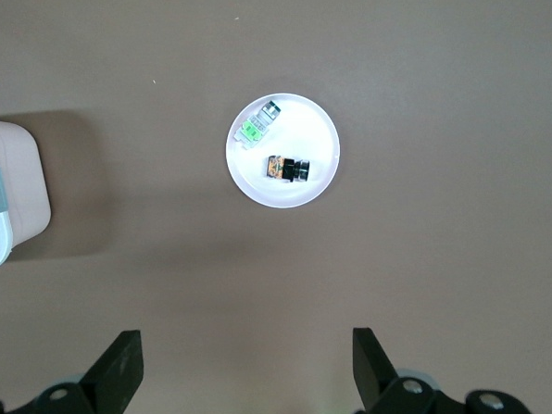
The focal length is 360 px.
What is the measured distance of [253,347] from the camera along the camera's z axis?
2.187ft

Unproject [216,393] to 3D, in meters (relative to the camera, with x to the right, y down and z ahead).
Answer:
(-0.115, 0.360, 0.688)

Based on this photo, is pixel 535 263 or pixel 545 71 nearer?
pixel 545 71

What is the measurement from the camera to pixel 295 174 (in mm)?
577

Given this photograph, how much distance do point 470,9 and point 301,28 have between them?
25.9 cm

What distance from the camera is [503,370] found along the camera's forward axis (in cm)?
65.7

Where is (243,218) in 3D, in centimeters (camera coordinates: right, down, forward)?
(-5.7, 1.9, 62.1)

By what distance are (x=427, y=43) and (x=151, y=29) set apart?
43.7cm

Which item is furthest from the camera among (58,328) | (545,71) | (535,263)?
(58,328)

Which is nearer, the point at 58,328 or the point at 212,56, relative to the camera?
the point at 212,56

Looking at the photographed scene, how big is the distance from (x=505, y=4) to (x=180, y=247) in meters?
0.65

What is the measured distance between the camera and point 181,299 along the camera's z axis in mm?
654

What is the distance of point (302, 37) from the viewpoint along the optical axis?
22.10 inches

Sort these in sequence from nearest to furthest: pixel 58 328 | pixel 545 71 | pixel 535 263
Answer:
pixel 545 71, pixel 535 263, pixel 58 328

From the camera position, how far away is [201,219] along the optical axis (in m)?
0.62

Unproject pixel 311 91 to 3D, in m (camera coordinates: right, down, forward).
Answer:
(0.057, -0.186, 0.577)

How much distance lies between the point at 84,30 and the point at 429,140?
588mm

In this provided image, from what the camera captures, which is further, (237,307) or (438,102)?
(237,307)

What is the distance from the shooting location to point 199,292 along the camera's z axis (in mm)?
650

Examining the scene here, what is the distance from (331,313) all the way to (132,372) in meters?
0.55

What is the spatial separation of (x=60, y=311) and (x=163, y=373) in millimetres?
228

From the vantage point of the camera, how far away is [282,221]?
62.0cm

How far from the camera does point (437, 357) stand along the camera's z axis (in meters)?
0.66
